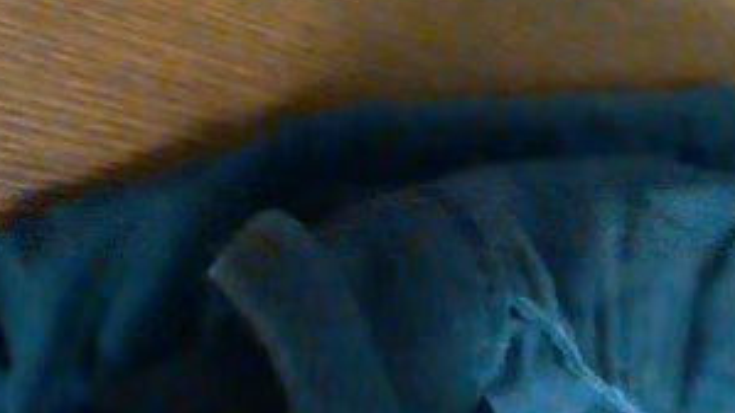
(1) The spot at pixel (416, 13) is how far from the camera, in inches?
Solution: ~6.7 inches
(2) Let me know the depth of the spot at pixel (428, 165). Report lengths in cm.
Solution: ~17.8 centimetres
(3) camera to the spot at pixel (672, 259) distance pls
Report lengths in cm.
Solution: ~18.3 centimetres
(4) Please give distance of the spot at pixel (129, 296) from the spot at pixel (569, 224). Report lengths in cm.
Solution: ~9.2 centimetres
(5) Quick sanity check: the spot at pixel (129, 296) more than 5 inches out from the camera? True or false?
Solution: true
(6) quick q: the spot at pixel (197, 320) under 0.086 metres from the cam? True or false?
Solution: false
